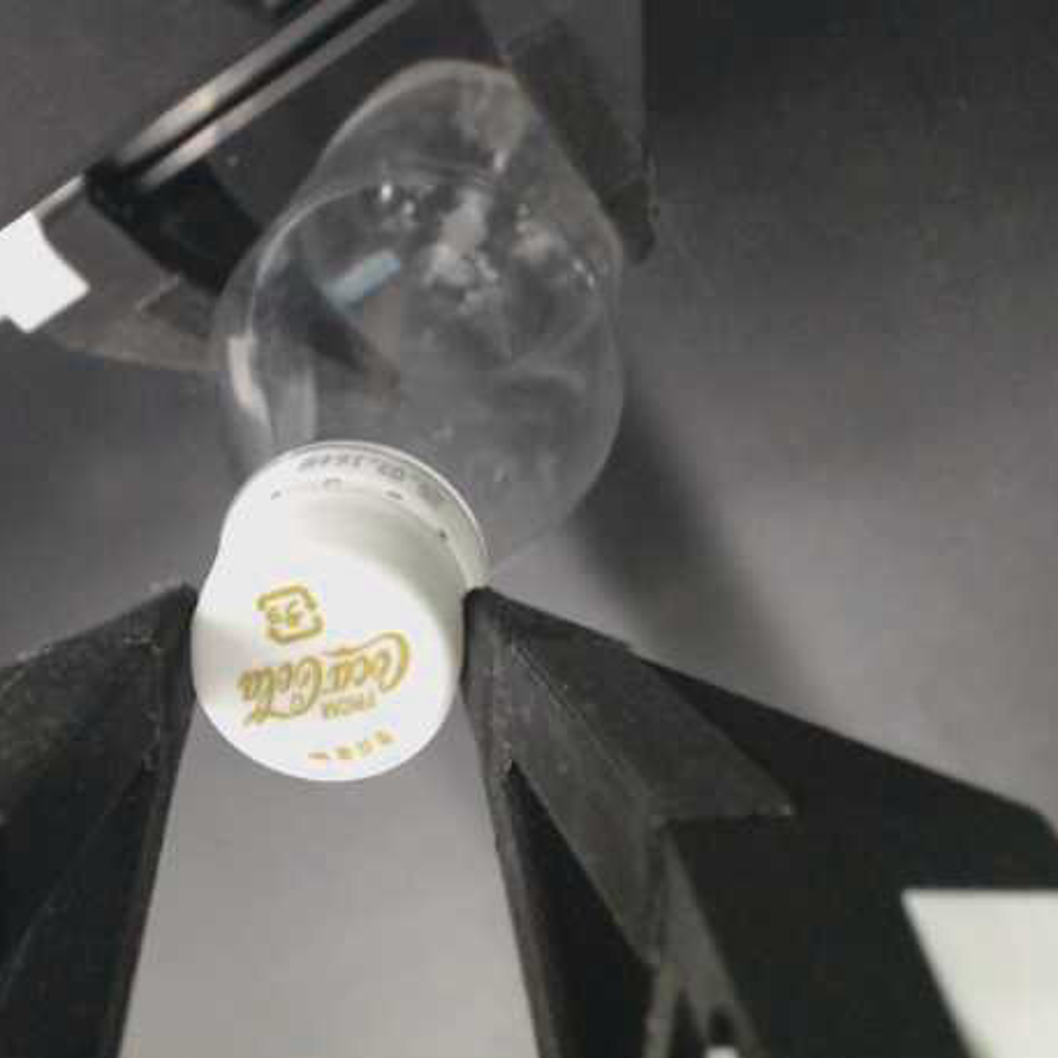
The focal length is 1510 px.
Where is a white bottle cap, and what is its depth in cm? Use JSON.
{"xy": [332, 612], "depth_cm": 15.9}
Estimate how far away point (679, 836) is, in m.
0.087
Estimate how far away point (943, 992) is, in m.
0.077
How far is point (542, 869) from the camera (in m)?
0.128
